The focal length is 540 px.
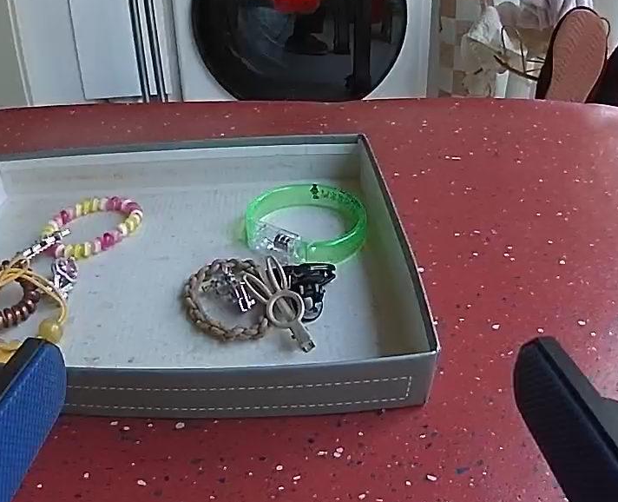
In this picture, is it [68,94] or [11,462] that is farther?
[68,94]

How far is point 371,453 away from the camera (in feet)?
0.706

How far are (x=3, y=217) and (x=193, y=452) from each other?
0.252m

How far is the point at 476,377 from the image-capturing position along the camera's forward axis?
0.807 feet

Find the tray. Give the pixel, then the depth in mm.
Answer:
[233,393], 216 mm

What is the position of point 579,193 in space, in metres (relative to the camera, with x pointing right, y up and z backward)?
(0.209, 0.040, -0.374)

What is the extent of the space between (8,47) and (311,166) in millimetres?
826

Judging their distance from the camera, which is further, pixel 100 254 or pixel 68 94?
pixel 68 94

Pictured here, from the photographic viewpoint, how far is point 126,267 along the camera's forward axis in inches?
12.06

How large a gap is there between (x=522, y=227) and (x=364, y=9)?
93.9 cm

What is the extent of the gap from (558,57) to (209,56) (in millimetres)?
787

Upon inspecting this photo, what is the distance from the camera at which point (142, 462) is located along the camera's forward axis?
21.0cm

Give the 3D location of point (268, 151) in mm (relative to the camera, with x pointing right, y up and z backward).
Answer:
(-29, 71, -379)

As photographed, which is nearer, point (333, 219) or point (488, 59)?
point (333, 219)

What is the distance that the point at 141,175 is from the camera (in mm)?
380

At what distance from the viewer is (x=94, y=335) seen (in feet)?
0.862

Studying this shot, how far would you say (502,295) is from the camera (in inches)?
11.45

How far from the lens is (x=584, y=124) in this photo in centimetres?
47.4
